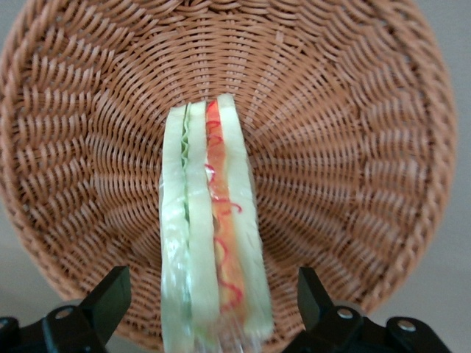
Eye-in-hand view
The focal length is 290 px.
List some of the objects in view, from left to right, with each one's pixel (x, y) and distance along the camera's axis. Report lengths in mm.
- wrapped sandwich: [215, 296], 126 mm
- brown wicker basket: [346, 107], 208 mm

